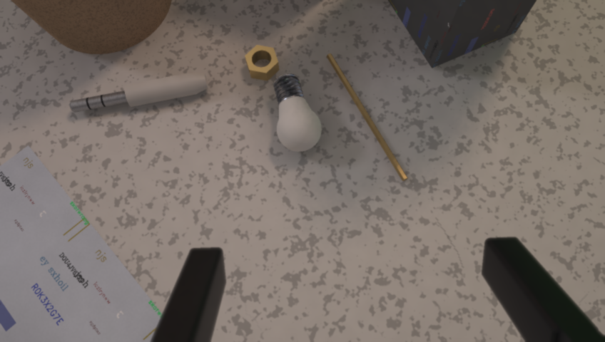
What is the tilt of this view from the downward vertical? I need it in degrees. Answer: About 20°.
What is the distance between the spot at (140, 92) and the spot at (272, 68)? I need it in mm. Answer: About 69 mm.
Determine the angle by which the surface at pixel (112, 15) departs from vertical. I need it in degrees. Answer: About 7°.
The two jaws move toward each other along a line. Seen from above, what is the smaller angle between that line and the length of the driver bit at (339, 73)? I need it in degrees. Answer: About 65°.
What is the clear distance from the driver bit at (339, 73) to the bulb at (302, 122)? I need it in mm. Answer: About 24 mm.
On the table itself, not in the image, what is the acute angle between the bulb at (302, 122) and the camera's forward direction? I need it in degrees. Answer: About 11°.
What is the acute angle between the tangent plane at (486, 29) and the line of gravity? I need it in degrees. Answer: About 0°.
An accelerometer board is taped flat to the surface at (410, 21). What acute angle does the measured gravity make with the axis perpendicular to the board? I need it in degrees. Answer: About 90°.
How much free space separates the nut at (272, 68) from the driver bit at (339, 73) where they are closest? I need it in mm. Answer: About 27 mm.
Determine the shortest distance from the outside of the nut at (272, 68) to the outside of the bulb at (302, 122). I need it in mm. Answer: About 9 mm.
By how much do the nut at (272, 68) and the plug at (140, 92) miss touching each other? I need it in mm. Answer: About 23 mm.
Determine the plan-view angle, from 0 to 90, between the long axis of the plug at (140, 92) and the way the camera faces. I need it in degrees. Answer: About 81°.
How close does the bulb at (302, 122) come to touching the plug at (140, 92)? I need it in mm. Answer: About 36 mm.
